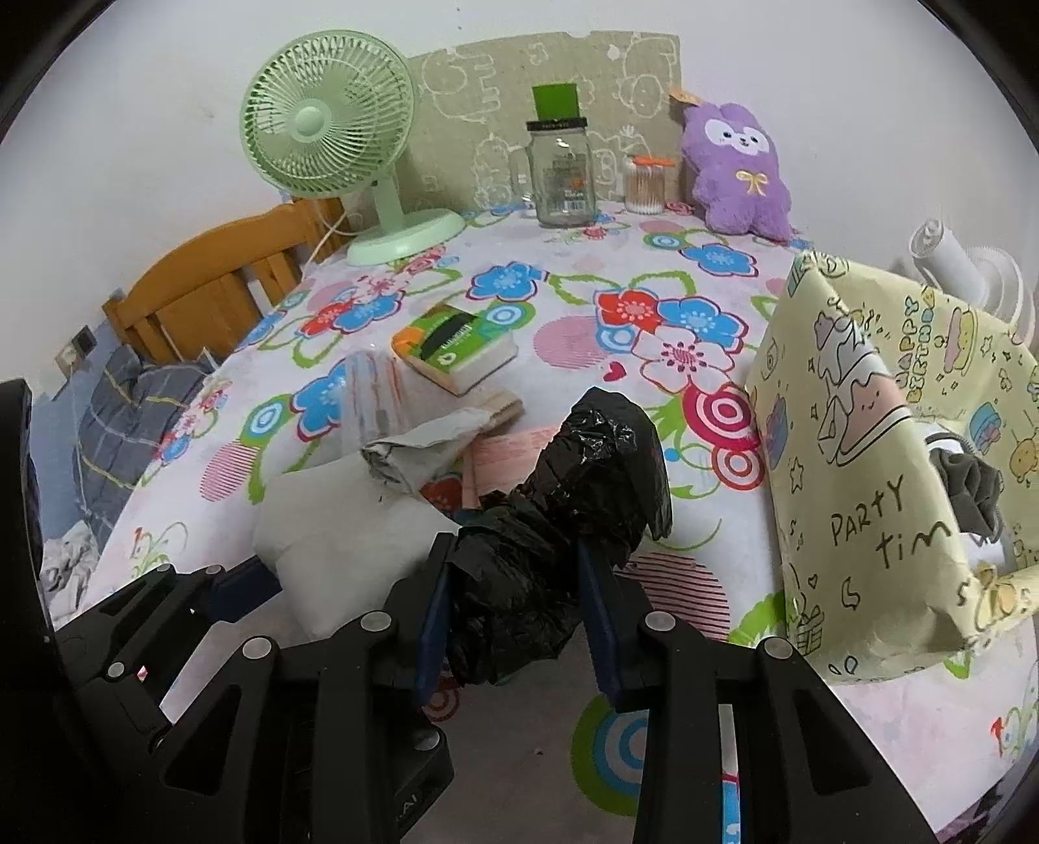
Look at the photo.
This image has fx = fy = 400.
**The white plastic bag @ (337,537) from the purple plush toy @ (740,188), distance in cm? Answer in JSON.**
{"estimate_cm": 51.9}

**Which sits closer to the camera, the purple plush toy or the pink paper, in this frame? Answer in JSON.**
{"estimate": "pink paper"}

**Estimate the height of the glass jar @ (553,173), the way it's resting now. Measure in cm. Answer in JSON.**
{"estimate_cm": 12.6}

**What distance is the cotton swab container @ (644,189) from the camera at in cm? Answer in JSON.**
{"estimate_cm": 42.9}

